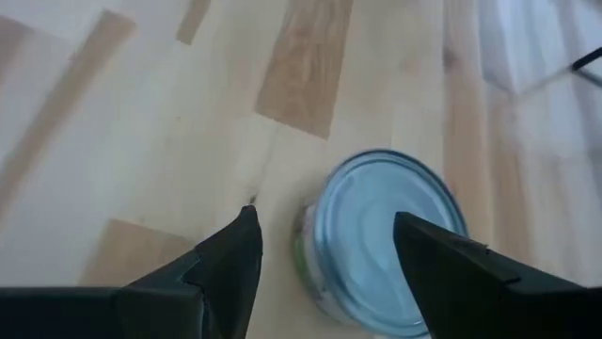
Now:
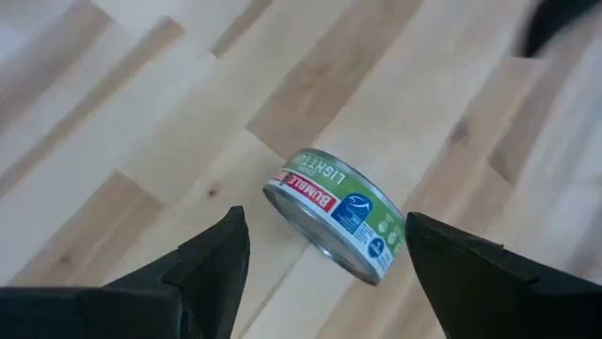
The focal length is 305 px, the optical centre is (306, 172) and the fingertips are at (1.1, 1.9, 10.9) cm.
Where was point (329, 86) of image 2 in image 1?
[319, 43]
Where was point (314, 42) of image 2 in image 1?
[284, 5]
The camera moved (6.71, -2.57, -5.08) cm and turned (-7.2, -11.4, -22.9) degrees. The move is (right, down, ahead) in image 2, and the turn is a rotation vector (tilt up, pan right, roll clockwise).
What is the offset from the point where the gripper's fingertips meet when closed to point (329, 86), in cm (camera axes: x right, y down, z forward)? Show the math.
In image 1: (319, 43)
Lens distortion: small
Without the rotation = (319, 43) rotated by (7.2, 11.4, 22.9) degrees = (446, 19)
Disparity in x = 446 - 329 = 117 px
Pixels from centre = 446 - 306 = 140 px
Depth = (focal length × move right - pixels from centre × move ahead) / disparity = (305 × 6.71 - 140 × (-5.08)) / 117 = (2046.55 - (-711.2)) / 117 = 2757.75 / 117 = 23.6 cm
Right of the camera = (x - centre x) × depth / focal length = (329 - 306) × 23.6 / 305 = 1.8 cm
Down from the camera = (y - centre y) × depth / focal length = (86 - 172) × 23.6 / 305 = -6.7 cm
Offset = (right, down, depth) - fingertips = (1.8, -6.7, 23.6) - (1.1, 1.9, 10.9) = (0.7, -8.6, 12.7) cm
Between the fingers? no
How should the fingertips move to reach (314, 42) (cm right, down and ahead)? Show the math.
In image 1: (284, 5)
Lens distortion: small
Without the rotation = (284, 5) rotated by (7.2, 11.4, 22.9) degrees = (427, -36)
Disparity in x = 427 - 314 = 113 px
Pixels from centre = 427 - 306 = 121 px
Depth = (focal length × move right - pixels from centre × move ahead) / disparity = (305 × 6.71 - 121 × (-5.08)) / 113 = (2046.55 - (-614.68)) / 113 = 2661.23 / 113 = 23.6 cm
Right of the camera = (x - centre x) × depth / focal length = (314 - 306) × 23.6 / 305 = 0.6 cm
Down from the camera = (y - centre y) × depth / focal length = (42 - 172) × 23.6 / 305 = -10.1 cm
Offset = (right, down, depth) - fingertips = (0.6, -10.1, 23.6) - (1.1, 1.9, 10.9) = (-0.5, -12.0, 12.7) cm
Between the fingers? no
